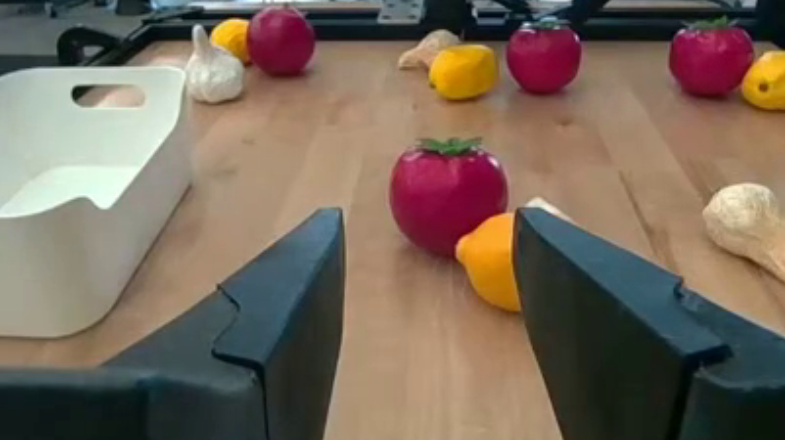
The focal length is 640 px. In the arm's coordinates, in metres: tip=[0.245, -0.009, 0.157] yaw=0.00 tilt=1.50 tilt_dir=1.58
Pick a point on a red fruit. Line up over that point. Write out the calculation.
Red fruit: at (447, 194)
Going straight down, the gripper lands: below the image
Offset right in the image ≈ 0.024 m
Offset up in the image ≈ 0.218 m
Image right, in the arm's axes = (cos(yaw), sin(yaw)) = (cos(0.00), sin(0.00)) = (1.000, 0.000)
Image up, in the arm's axes = (-sin(yaw), cos(yaw)) = (0.000, 1.000)
Move = offset right × image right + offset up × image up = 0.024 × (1.000, 0.000) + 0.218 × (0.000, 1.000) = (0.024, 0.218) m
New position = tip + move = (0.245, -0.009) + (0.024, 0.218) = (0.269, 0.209) m
Length of the move = √(0.024² + 0.218²) = 0.219 m
Lined up before the move (within 0.02 m)? 0.219 ≥ 0.02, so no
